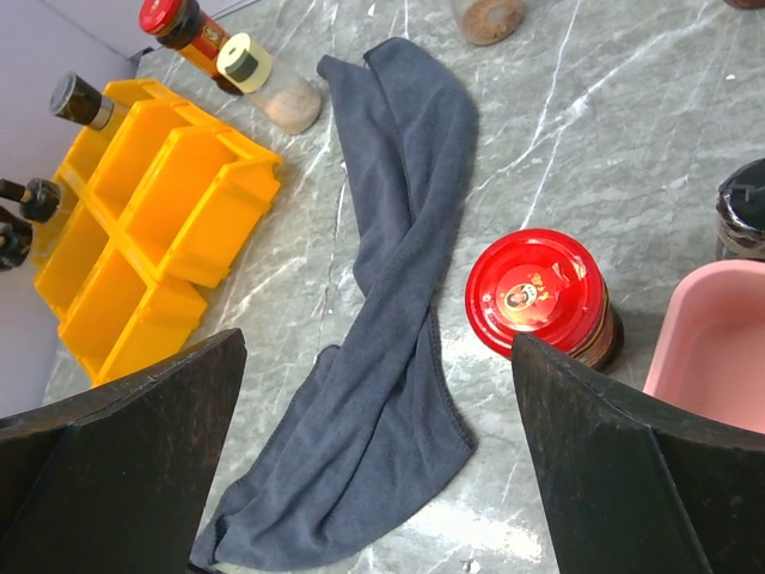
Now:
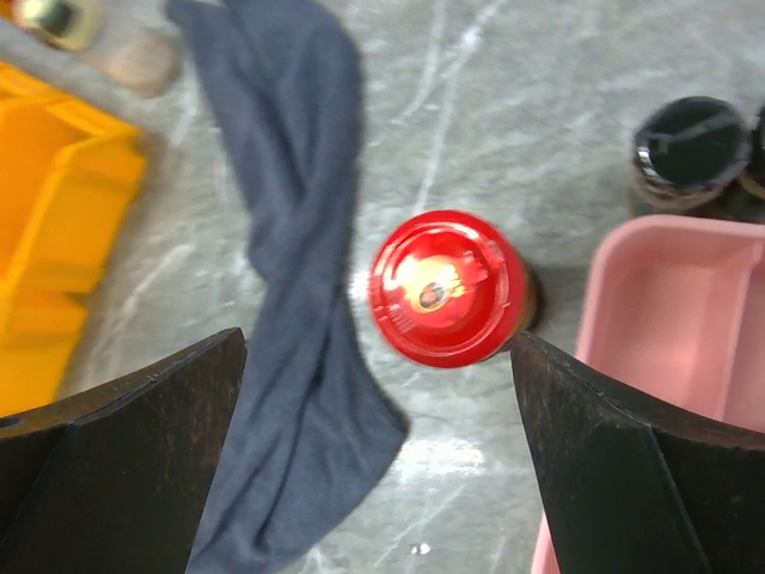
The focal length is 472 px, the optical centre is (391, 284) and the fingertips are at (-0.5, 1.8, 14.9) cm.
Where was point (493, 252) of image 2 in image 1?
[577, 266]
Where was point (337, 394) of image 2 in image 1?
[414, 402]
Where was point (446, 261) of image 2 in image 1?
[535, 269]
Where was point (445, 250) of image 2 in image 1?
[535, 260]
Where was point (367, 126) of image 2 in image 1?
[476, 172]
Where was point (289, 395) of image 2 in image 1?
[371, 396]
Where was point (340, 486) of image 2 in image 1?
[403, 489]
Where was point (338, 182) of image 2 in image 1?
[444, 215]
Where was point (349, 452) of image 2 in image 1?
[417, 458]
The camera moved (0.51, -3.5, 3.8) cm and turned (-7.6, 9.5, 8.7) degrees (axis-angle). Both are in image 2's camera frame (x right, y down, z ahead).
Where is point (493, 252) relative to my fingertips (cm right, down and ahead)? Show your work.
Same point in image 1: (577, 266)
Lens distortion: small
With the camera's turn undone = (577, 266) rotated by (7.6, -9.5, -8.7) degrees = (485, 184)
Parallax in y = 184 − 252 = -68 px
Pixels from centre = 184 − 284 = -100 px
Depth = (focal length × move down − pixels from centre × move ahead) / parallax = (472 × (-3.5) − (-100) × 3.8) / (-68) = (-1652 − (-380)) / (-68) = -1272 / (-68) = 18.7 cm
Right of the camera = (x − centre x) × depth / focal length = (493 − 391) × 18.7 / 472 = 4.0 cm
Down from the camera = (y − centre y) × depth / focal length = (252 − 284) × 18.7 / 472 = -1.3 cm
Offset = (right, down, depth) − fingertips = (4.0, -1.3, 18.7) − (-0.5, 1.8, 14.9) = (4.5, -3.1, 3.8) cm
Would closing now pinch that exact spot? no
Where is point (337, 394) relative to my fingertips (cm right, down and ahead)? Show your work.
Same point in image 1: (414, 402)
Lens distortion: small
With the camera's turn undone = (414, 402) rotated by (7.6, -9.5, -8.7) degrees = (349, 339)
Parallax in y = 339 − 394 = -55 px
Pixels from centre = 339 − 284 = 55 px
Depth = (focal length × move down − pixels from centre × move ahead) / parallax = (472 × (-3.5) − 55 × 3.8) / (-55) = (-1652 − 209) / (-55) = -1861 / (-55) = 33.8 cm
Right of the camera = (x − centre x) × depth / focal length = (337 − 391) × 33.8 / 472 = -3.9 cm
Down from the camera = (y − centre y) × depth / focal length = (394 − 284) × 33.8 / 472 = 7.9 cm
Offset = (right, down, depth) − fingertips = (-3.9, 7.9, 33.8) − (-0.5, 1.8, 14.9) = (-3.4, 6.1, 18.9) cm
Would closing now pinch that exact spot? no
